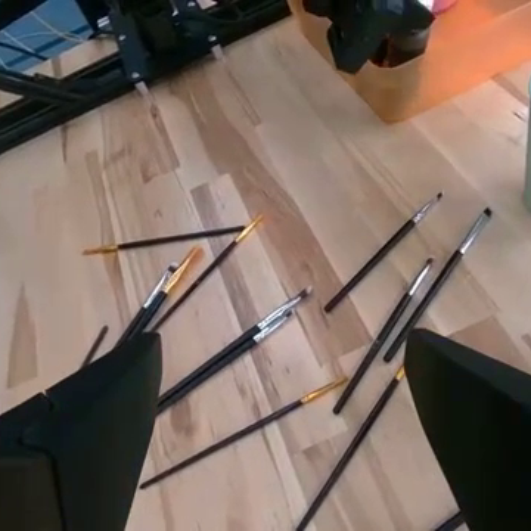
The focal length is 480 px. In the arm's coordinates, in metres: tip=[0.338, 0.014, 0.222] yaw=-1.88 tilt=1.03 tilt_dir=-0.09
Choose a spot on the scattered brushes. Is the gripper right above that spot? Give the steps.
Scattered brushes: at (252, 332)
Where the gripper would land: (391, 513)
Error right in the image ≈ -0.084 m
Error up in the image ≈ 0.132 m
Image right, in the arm's axes = (cos(yaw), sin(yaw)) = (cos(-1.88), sin(-1.88)) = (-0.304, -0.953)
Image up, in the arm's axes = (-sin(yaw), cos(yaw)) = (0.953, -0.304)
Move = error right · image right + error up · image up = -0.084 · (-0.304, -0.953) + 0.132 · (0.953, -0.304) = (0.151, 0.040) m
New position = tip + move = (0.338, 0.014) + (0.151, 0.040) = (0.489, 0.054) m
Length of the move = √(0.151² + 0.040²) = 0.156 m
Lined up (within 0.02 m)? 0.156 ≥ 0.02, so no
